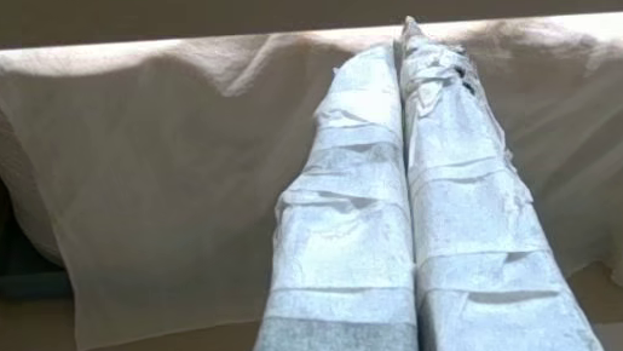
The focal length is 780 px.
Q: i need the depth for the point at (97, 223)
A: The depth is 72.5 cm.
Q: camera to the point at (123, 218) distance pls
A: Close to 72.6 cm.
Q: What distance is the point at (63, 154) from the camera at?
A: It's 67.0 cm away.
